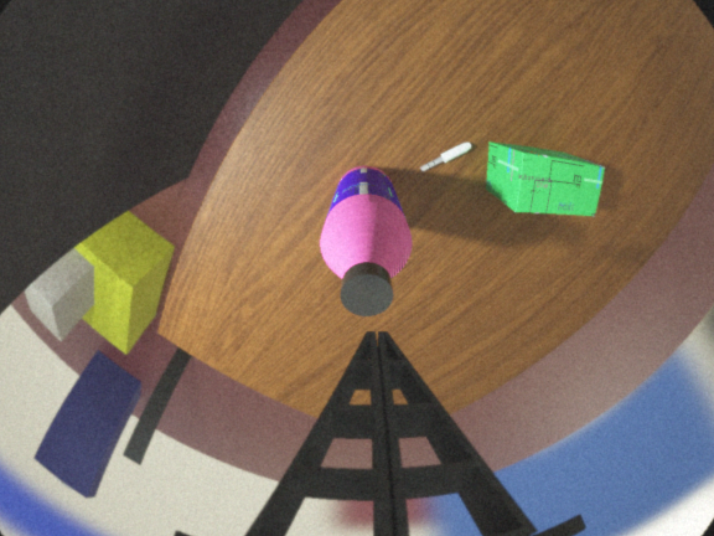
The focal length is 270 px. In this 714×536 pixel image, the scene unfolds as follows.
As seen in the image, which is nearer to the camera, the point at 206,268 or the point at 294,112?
the point at 294,112

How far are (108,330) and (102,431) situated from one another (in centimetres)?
143.8

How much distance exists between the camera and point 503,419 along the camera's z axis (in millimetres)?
1984

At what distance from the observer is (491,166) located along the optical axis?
11.28 inches

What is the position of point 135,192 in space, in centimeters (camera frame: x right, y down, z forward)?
(-66.9, -23.2, 60.9)

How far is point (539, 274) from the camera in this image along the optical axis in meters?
0.379

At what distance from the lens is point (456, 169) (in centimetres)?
30.3

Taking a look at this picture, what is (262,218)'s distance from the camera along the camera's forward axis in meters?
0.344

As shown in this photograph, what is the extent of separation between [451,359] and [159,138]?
91.8cm

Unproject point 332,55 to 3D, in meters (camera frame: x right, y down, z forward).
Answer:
(-0.025, -0.235, 0.236)

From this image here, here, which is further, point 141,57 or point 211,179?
point 211,179

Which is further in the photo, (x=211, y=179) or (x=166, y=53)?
(x=211, y=179)

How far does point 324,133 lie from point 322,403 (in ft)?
1.848

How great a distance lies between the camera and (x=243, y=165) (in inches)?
12.02

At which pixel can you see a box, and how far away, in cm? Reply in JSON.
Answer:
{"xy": [543, 180], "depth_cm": 22.3}

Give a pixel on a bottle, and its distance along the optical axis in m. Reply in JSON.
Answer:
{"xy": [366, 240], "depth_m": 0.170}

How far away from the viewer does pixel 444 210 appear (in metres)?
0.332

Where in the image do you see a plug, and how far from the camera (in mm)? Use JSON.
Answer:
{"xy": [448, 155], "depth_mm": 285}

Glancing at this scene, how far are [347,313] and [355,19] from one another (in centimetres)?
40.8

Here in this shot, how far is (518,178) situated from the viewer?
228 mm
